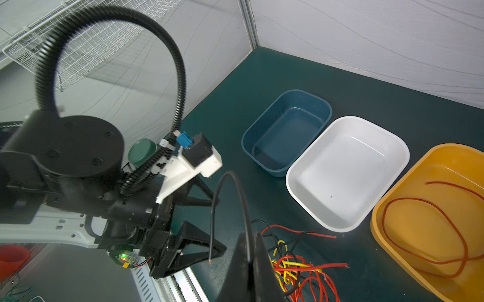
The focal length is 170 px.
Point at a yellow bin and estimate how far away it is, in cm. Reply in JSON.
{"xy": [431, 209], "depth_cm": 33.5}
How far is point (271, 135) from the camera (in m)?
0.532
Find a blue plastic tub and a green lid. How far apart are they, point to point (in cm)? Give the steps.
Blue plastic tub: pixel (291, 123), depth ≈ 53.3 cm
Green lid: pixel (143, 148), depth ≈ 50.9 cm
Offset across the image ≈ 45.4 cm
Depth offset = 53.3 − 50.9 = 2.4 cm
Total distance = √(offset across the image² + depth offset²) = √(45.4² + 2.4²) = 45.5 cm
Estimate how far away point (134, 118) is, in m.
0.609
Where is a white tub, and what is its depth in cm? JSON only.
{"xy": [346, 169], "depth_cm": 41.9}
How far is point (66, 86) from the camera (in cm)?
45.6
